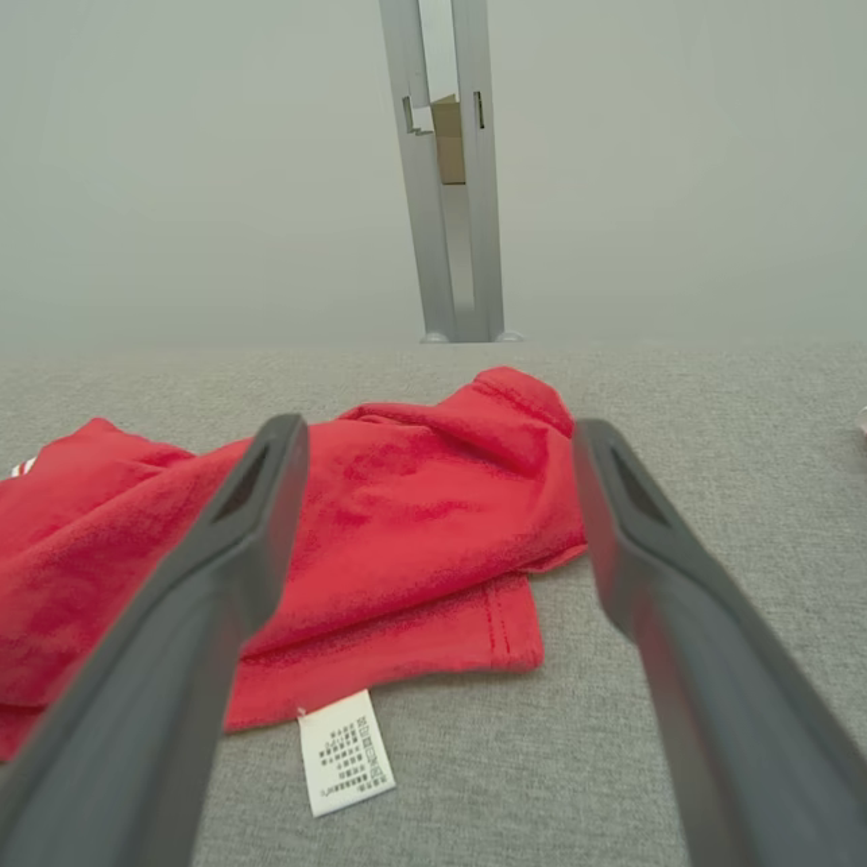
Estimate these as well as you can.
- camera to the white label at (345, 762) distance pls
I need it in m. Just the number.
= 0.204
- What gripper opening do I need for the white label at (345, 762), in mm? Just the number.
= 25
